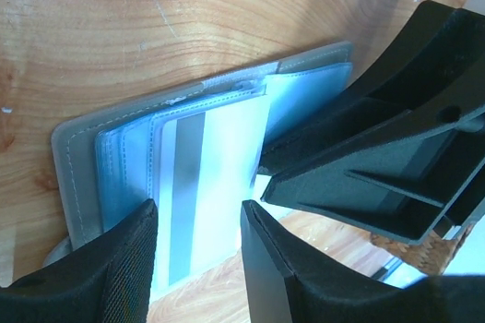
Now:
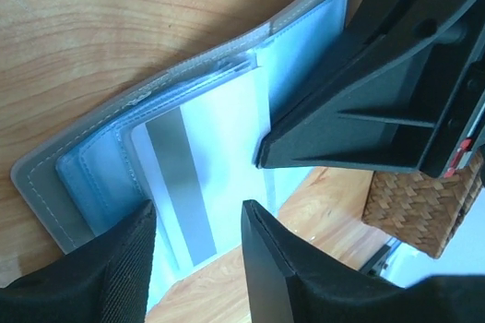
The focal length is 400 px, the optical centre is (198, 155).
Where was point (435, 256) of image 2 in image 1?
hidden
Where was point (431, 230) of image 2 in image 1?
[431, 257]
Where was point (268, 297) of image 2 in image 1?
on the gripper
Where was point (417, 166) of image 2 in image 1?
moved
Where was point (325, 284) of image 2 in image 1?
on the gripper
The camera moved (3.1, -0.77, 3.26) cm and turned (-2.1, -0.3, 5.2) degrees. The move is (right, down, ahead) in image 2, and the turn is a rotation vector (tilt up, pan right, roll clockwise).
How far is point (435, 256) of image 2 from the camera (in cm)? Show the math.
Match in image 1: hidden, so can't triangulate
Estimated depth ≈ 38.0 cm
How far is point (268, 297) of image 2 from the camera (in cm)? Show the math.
Match in image 1: it moves with the camera, so can't triangulate
Estimated depth ≈ 8.7 cm
